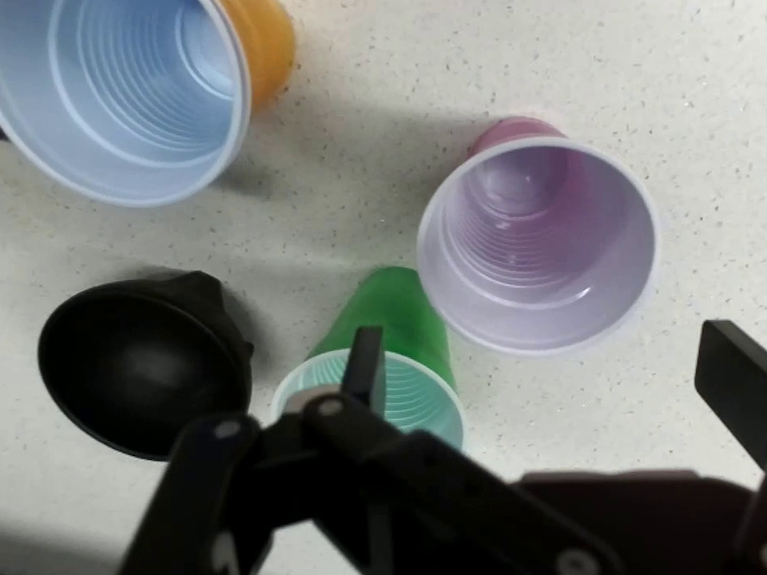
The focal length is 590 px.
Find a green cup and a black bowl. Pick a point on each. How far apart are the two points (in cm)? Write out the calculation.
Green cup: at (389, 304), depth ≈ 30.2 cm
Black bowl: at (144, 348), depth ≈ 36.1 cm
Offset in the image plane ≈ 15.8 cm
Depth offset = 36.1 − 30.2 = 5.9 cm
Total distance = √(offset in the image plane² + depth offset²) = √(15.8² + 5.9²) = 16.9 cm
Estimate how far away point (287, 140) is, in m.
0.34
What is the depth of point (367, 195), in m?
0.35
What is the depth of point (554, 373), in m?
0.39
